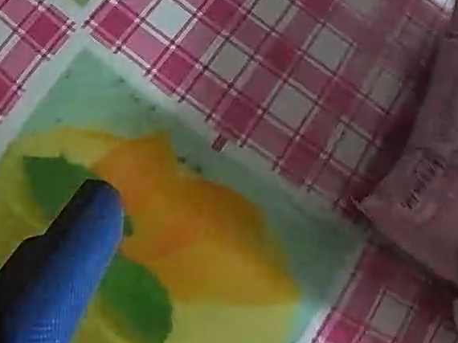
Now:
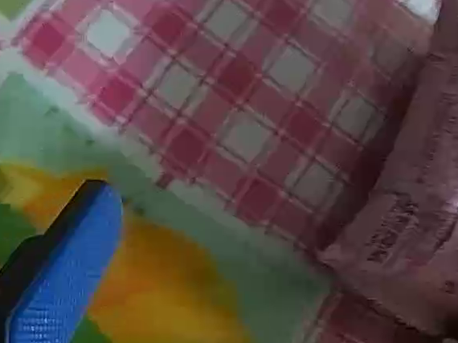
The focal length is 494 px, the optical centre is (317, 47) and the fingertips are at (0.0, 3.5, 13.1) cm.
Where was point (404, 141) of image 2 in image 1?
[428, 105]
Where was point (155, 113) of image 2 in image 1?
[210, 85]
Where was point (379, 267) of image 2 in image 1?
[411, 213]
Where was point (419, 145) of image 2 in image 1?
[442, 107]
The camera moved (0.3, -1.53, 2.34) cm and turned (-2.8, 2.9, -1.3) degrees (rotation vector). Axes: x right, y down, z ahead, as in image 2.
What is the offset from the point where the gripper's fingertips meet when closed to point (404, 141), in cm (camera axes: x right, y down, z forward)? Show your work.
In image 1: (428, 105)
Lens distortion: small
Corrected for the turn = (428, 105) rotated by (2.8, -2.9, 1.3) degrees = (401, 82)
Parallax in y = 82 - 141 = -59 px
Pixels from centre = 82 - 47 = 35 px
Depth = (focal length * move down - pixels from centre * move ahead) / parallax = (494 * (-1.53) - 35 * 2.34) / (-59) = (-755.82 - 81.9) / (-59) = -837.72 / (-59) = 14.2 cm
Right of the camera = (x - centre x) * depth / focal length = (404 - 317) * 14.2 / 494 = 2.5 cm
Down from the camera = (y - centre y) * depth / focal length = (141 - 47) * 14.2 / 494 = 2.7 cm
Offset = (right, down, depth) - fingertips = (2.5, 2.7, 14.2) - (0.0, 3.5, 13.1) = (2.5, -0.8, 1.1) cm
Would closing now pinch that exact spot? maybe
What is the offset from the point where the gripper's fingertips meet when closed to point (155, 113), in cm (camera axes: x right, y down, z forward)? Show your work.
In image 1: (210, 85)
Lens distortion: small
Corrected for the turn = (210, 85) rotated by (2.8, -2.9, 1.3) degrees = (183, 58)
Parallax in y = 58 - 113 = -55 px
Pixels from centre = 58 - 47 = 11 px
Depth = (focal length * move down - pixels from centre * move ahead) / parallax = (494 * (-1.53) - 11 * 2.34) / (-55) = (-755.82 - 25.74) / (-55) = -781.56 / (-55) = 14.2 cm
Right of the camera ≈ -4.9 cm
Down from the camera ≈ 2.0 cm
Offset = (right, down, depth) - fingertips = (-4.9, 2.0, 14.2) - (0.0, 3.5, 13.1) = (-4.9, -1.5, 1.1) cm
Would closing now pinch that exact spot? no
